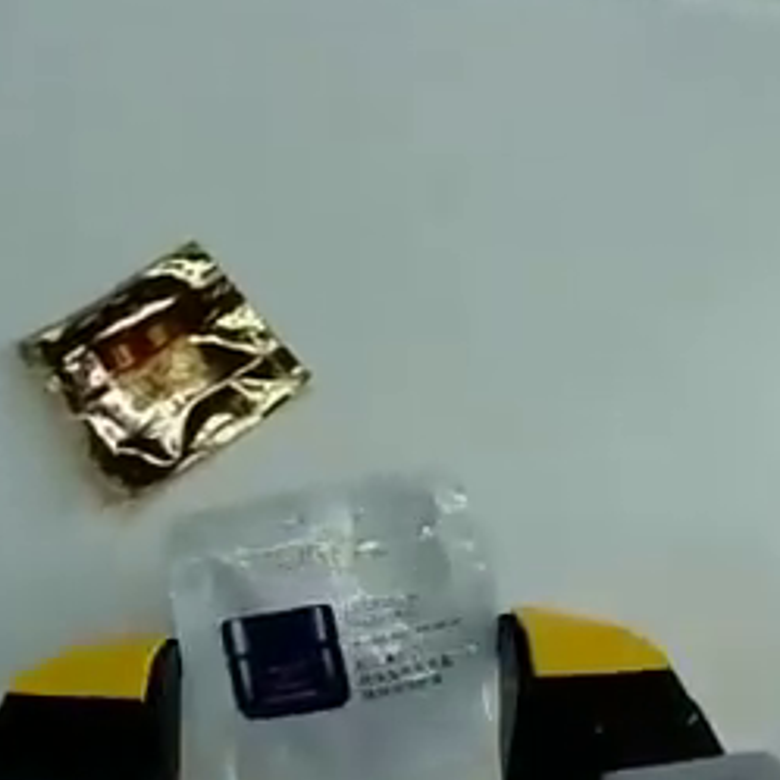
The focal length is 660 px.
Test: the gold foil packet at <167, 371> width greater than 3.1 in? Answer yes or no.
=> no
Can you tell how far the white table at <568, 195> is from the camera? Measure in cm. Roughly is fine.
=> It's 22 cm away.
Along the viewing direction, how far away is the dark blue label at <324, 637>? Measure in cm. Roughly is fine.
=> Somewhere near 11 cm.
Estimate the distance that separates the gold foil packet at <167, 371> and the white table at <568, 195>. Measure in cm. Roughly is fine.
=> ~14 cm
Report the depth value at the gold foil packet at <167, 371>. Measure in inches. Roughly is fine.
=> 7 in or so.
